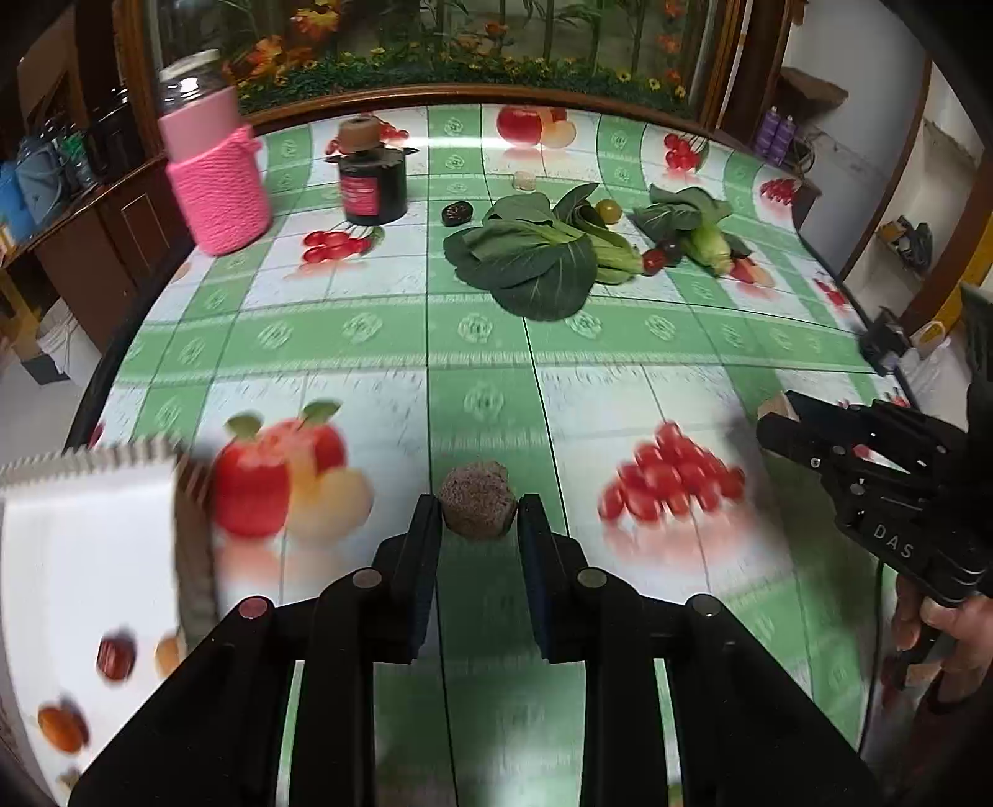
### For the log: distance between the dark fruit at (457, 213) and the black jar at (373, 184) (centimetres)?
7.2 cm

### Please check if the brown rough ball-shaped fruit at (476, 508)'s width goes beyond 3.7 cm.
no

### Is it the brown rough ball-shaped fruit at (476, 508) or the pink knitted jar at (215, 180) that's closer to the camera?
the brown rough ball-shaped fruit

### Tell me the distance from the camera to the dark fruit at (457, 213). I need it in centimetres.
27.8 cm

